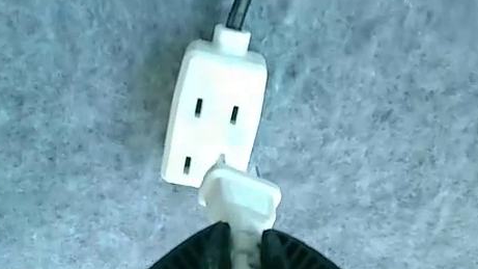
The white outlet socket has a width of 29 millimetres.
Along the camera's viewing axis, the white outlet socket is 155 millimetres out.
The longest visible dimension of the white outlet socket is 54 millimetres.
